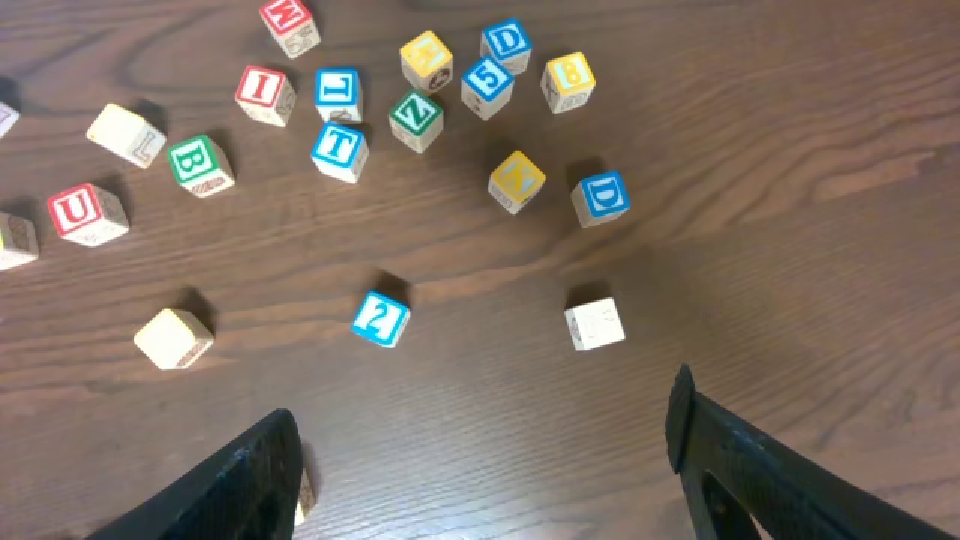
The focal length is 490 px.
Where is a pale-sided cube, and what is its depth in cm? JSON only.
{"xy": [87, 216], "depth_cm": 33.0}
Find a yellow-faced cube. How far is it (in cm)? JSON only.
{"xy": [518, 179], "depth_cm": 35.2}
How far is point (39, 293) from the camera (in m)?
0.349
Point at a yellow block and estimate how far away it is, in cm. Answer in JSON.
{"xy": [572, 74], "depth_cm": 37.0}
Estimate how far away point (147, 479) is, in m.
0.331
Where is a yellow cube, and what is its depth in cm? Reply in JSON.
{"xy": [425, 54], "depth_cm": 36.7}
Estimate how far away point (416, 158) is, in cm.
38.3
